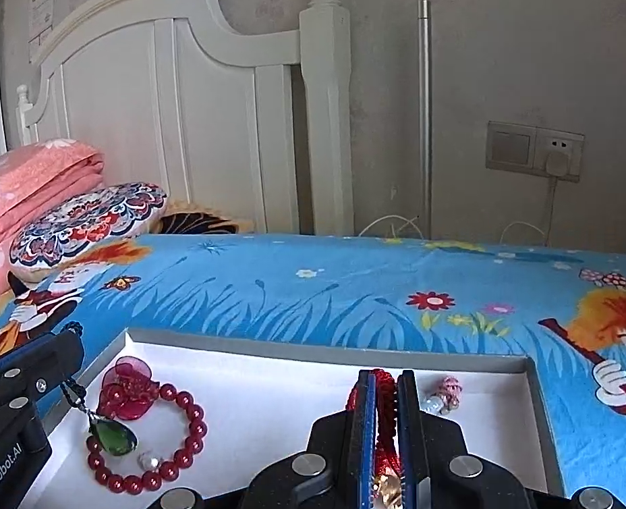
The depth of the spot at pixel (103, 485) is 20.1 cm.
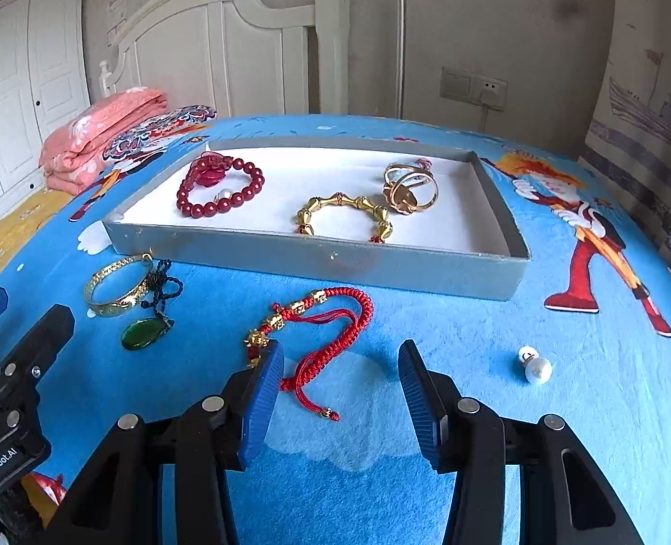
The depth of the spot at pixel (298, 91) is 78.4 cm.
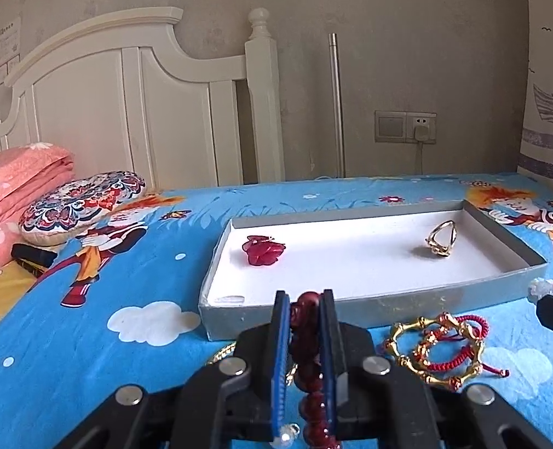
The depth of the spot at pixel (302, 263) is 34.1 cm.
